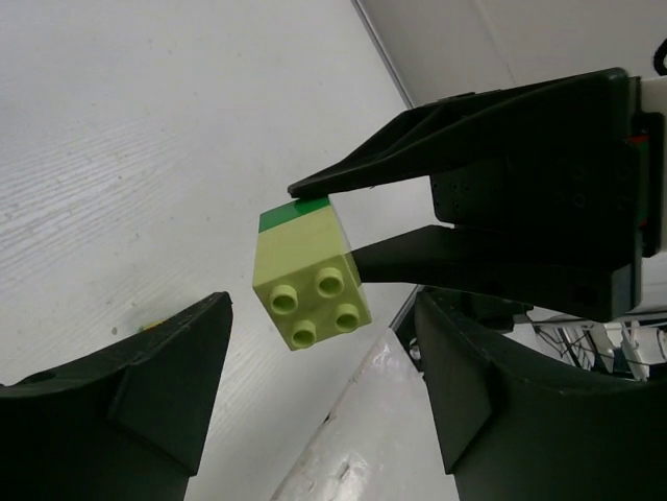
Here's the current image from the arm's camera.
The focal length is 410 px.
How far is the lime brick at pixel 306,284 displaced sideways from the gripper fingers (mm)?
4 left

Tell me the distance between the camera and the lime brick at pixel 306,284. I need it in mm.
132

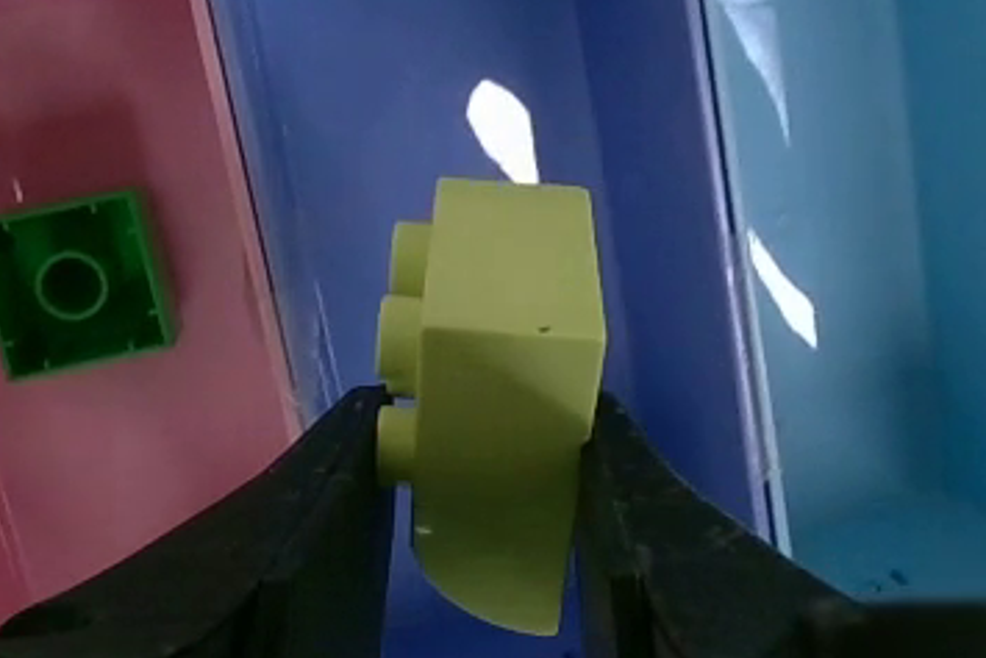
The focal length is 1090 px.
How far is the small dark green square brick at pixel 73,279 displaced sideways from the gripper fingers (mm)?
83 left

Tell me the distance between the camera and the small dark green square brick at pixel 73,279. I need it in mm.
216

